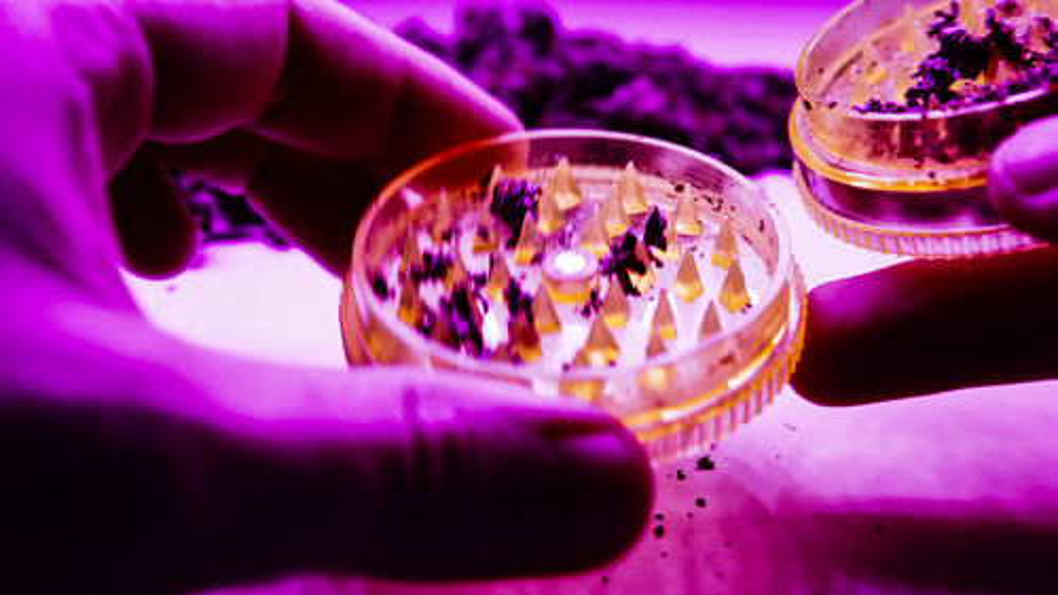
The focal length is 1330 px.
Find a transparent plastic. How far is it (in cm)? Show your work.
Pixel: (646, 352)
Endpoints: (358, 233), (803, 331)
Span in pixels = sqrt((803 - 358)^2 + (331 - 233)^2) = 456 px
Actual span ≈ 5.9 cm
Depth = focal length * actual span / span in pixels = 1330 * 5.9 / 456 = 17.2 cm
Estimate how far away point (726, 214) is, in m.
0.192
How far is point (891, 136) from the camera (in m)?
0.174
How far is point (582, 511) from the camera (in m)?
0.151
